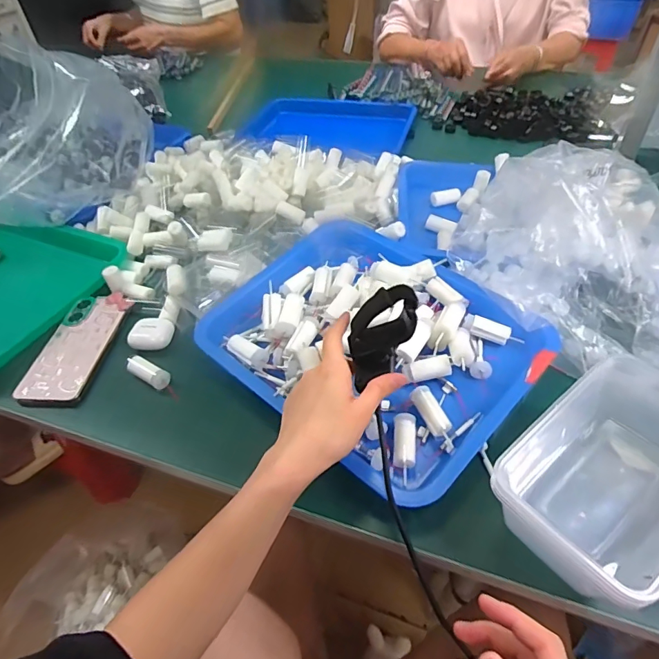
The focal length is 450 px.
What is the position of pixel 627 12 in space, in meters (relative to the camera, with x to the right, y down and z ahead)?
(1.311, -1.395, 1.994)

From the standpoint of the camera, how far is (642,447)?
1.262 feet

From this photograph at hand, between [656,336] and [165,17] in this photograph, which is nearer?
[656,336]

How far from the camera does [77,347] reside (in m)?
0.53

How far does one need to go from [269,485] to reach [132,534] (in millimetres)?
614

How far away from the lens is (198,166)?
73.1 cm

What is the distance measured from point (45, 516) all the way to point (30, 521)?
35mm

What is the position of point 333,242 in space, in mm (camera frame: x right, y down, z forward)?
(5, -113, 588)

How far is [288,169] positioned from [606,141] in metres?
0.61

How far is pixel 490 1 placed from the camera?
45.31 inches

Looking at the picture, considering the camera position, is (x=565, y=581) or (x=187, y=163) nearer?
(x=565, y=581)

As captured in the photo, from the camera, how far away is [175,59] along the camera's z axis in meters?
1.31

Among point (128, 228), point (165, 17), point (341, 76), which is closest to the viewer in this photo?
point (128, 228)

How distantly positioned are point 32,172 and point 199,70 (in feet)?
2.78

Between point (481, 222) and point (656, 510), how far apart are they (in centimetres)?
36.1

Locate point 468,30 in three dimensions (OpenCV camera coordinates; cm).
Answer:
(36.7, -78.8, 119.7)

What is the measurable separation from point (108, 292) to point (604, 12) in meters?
2.52

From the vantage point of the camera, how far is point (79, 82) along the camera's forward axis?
2.099 feet

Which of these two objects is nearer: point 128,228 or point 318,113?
point 128,228

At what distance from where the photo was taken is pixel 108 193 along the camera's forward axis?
2.294ft

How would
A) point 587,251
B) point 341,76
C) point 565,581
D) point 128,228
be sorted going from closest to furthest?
1. point 565,581
2. point 587,251
3. point 128,228
4. point 341,76

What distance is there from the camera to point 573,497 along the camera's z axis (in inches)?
14.63

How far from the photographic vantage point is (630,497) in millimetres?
364
